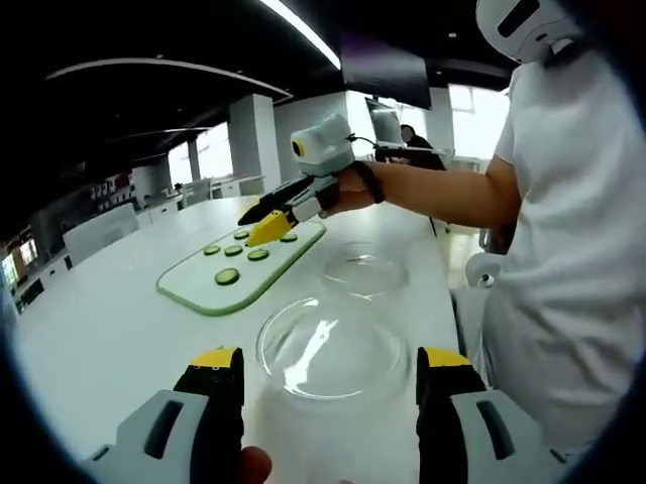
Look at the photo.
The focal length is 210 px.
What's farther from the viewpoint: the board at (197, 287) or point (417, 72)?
point (417, 72)
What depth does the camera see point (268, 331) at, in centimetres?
17 centimetres.
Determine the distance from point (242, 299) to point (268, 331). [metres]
About 0.05 metres, straight-line.
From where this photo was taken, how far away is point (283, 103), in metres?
Maybe 4.39 metres.
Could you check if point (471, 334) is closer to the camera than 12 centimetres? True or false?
false
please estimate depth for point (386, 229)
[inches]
Its depth is about 15 inches.
